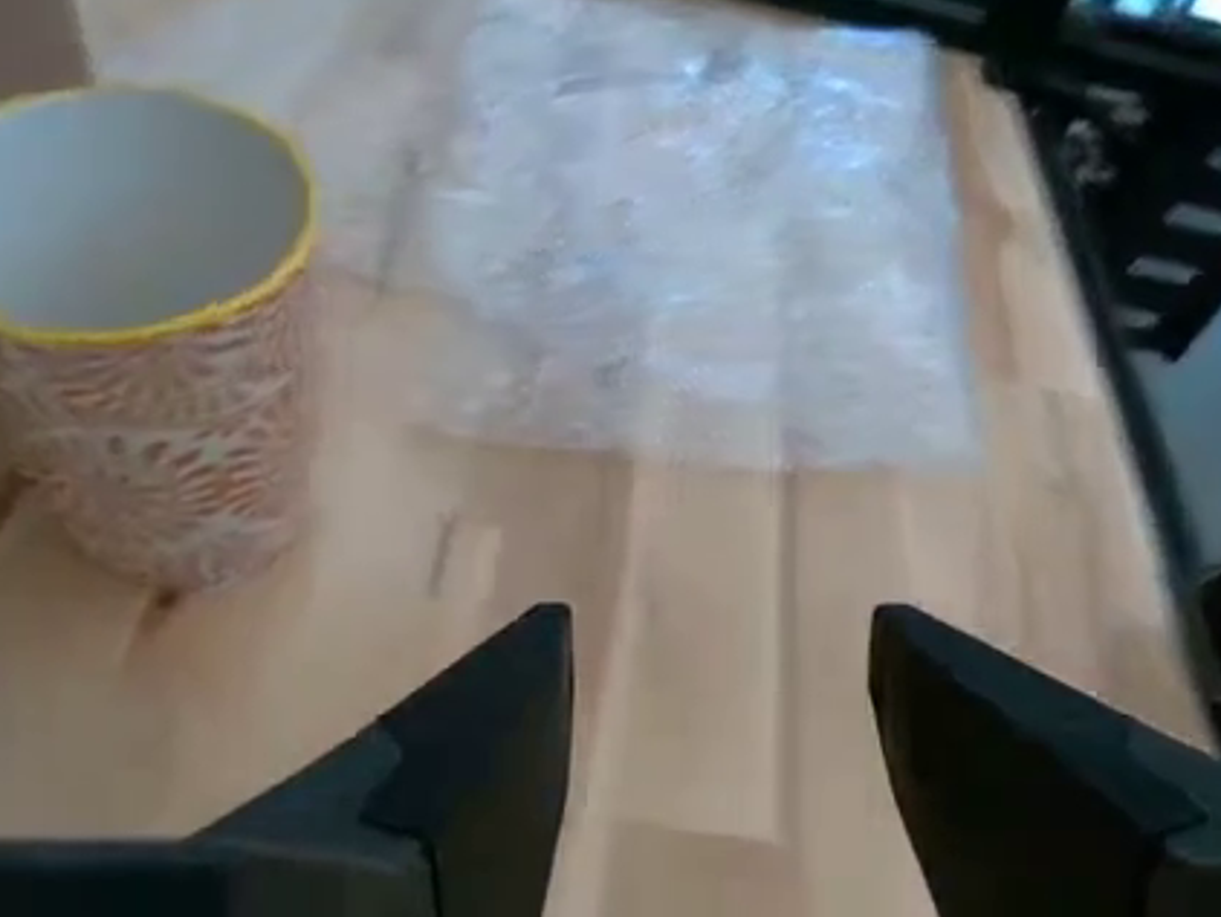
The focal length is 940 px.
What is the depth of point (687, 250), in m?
0.371
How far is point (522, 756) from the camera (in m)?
0.079
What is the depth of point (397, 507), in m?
0.269
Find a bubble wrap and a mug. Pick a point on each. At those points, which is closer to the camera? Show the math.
Bubble wrap: at (675, 241), depth: about 37.1 cm
Mug: at (134, 360), depth: about 17.3 cm
Comparison: 17.3 < 37.1
Closer: mug
